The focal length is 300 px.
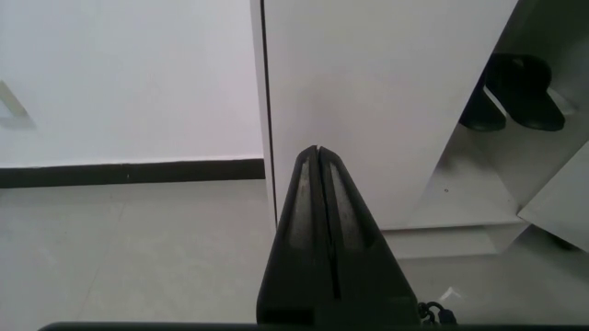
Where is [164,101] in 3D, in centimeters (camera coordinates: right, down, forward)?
(-26.8, -13.8, 62.9)

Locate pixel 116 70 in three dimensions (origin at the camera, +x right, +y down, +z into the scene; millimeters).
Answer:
(-339, -187, 578)

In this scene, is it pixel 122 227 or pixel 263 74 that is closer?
pixel 263 74

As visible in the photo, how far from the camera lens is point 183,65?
0.578 m

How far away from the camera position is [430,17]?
0.917 ft

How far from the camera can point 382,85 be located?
0.325 m

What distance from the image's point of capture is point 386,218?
0.506 m

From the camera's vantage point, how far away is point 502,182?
61.2cm

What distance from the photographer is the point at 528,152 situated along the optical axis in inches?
21.27

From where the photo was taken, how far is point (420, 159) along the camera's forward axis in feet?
1.358

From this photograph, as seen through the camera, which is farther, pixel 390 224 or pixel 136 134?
pixel 136 134

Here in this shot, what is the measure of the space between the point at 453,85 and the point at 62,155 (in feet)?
2.690

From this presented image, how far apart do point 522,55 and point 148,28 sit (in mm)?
634

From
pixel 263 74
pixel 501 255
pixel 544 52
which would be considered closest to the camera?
pixel 263 74

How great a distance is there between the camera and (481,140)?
2.223 ft

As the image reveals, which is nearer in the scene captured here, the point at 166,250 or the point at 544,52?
the point at 544,52

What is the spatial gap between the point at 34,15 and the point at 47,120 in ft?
0.754

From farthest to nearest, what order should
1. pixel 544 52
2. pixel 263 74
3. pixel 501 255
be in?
pixel 501 255 → pixel 544 52 → pixel 263 74

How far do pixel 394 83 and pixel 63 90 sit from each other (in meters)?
0.635

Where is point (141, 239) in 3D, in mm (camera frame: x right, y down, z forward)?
(-339, 159, 673)

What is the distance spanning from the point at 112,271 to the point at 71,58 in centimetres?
42.5

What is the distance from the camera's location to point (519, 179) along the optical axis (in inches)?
22.24

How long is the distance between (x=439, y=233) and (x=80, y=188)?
0.877 meters
